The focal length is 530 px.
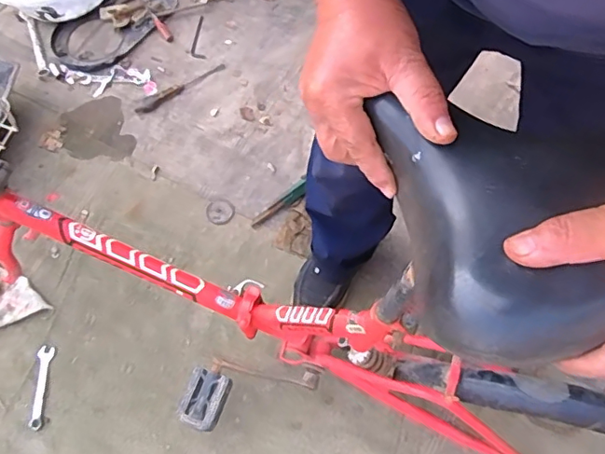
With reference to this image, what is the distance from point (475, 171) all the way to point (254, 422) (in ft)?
2.51

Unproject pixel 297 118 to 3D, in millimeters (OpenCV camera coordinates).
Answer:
(-11, -254, 1254)

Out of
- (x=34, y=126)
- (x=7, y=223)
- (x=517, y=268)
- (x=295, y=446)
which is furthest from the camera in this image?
(x=34, y=126)

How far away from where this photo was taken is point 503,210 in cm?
31.0

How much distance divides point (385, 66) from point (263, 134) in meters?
0.91

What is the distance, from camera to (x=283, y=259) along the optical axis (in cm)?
109.5

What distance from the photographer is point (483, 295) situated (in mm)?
292

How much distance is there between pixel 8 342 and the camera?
1.04 metres

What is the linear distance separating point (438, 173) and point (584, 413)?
0.56m

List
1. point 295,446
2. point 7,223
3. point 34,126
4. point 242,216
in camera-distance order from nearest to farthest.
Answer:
point 7,223 → point 295,446 → point 242,216 → point 34,126

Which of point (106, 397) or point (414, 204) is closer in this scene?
point (414, 204)

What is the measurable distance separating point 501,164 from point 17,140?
1313mm

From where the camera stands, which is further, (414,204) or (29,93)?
(29,93)

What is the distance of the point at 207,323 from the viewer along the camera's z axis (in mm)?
1038

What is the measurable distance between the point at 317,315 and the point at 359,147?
0.43 metres

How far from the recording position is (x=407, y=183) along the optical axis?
0.36 metres

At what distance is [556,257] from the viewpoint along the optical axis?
0.28 m

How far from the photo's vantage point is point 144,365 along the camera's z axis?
1009 mm

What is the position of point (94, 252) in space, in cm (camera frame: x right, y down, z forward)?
(-30.5, 3.7, 78.7)

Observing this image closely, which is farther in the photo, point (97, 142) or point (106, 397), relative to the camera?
point (97, 142)

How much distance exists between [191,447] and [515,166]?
2.676ft

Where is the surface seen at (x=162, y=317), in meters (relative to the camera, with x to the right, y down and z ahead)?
(-0.273, 0.177, 1.049)

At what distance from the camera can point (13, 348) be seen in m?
1.04
